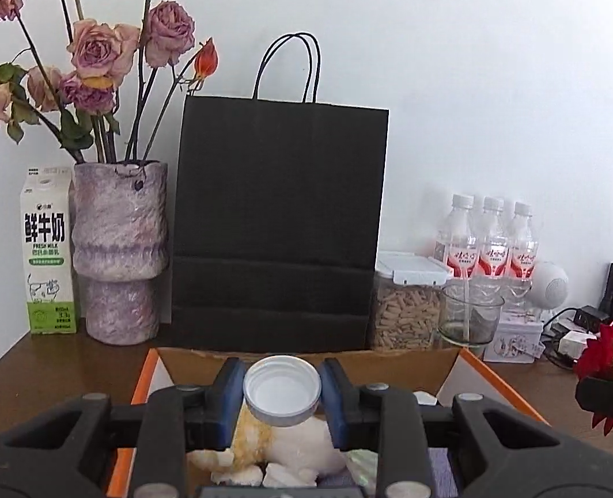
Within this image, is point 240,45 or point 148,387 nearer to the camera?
point 148,387

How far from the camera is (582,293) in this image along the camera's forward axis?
74.0 cm

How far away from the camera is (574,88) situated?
2.128 ft

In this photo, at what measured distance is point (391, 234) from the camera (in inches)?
26.22

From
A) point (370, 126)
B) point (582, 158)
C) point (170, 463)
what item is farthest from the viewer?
point (582, 158)

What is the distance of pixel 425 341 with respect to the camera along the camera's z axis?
58.5cm

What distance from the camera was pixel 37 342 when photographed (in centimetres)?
50.1

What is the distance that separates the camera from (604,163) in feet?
2.253

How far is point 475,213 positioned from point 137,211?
1.636 ft

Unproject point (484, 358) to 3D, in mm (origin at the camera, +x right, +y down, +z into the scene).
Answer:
(264, 158, 580)

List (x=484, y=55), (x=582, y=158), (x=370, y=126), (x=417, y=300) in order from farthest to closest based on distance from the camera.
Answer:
(x=582, y=158), (x=484, y=55), (x=417, y=300), (x=370, y=126)

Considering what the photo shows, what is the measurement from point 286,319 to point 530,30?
646mm

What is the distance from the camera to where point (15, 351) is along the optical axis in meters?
0.463

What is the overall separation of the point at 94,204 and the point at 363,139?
1.111ft

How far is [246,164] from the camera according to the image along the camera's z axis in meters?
0.513

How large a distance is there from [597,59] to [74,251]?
38.35 inches

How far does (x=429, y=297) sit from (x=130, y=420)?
1.721ft

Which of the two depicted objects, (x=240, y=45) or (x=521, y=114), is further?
(x=521, y=114)

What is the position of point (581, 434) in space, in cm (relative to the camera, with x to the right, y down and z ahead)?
(32.3, 21.1, 39.0)

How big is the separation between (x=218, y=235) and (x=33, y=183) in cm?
27.4

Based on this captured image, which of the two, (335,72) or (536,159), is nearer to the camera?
(335,72)

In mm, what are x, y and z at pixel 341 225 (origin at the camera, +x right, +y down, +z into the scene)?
(43, -29, 531)

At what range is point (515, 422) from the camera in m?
0.081
